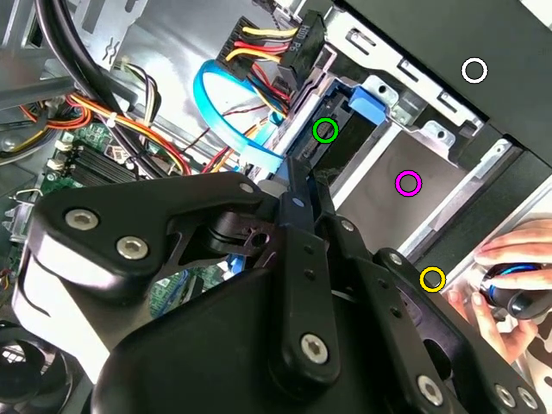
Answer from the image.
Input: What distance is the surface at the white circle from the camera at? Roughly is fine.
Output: 5 in
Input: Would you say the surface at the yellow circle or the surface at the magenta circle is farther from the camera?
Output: The surface at the magenta circle
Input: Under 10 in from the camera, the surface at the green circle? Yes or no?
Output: Yes
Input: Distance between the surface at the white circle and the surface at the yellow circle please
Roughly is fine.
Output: 4 in
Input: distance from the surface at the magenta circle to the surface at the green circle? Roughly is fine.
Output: 4 in
